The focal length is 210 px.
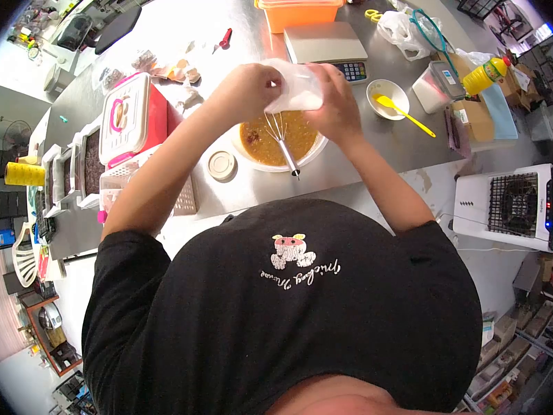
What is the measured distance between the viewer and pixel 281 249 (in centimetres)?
21.1

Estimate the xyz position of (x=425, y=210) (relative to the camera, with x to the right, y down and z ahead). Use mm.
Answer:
(250, 5, 292)

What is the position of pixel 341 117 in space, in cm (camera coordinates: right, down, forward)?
(9.8, -13.8, 29.4)

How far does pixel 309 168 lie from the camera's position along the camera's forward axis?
0.66 metres

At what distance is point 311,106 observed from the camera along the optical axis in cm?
32.1

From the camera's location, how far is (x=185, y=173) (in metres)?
0.23

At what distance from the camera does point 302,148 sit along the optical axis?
1.619 feet

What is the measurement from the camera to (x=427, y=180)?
130.2cm

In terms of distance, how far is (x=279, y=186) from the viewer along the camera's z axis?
63.8 centimetres

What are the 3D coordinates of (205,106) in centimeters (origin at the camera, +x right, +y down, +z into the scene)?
(-7.8, -11.1, 20.5)

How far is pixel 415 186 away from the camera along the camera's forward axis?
132.4 cm

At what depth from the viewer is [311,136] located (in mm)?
495
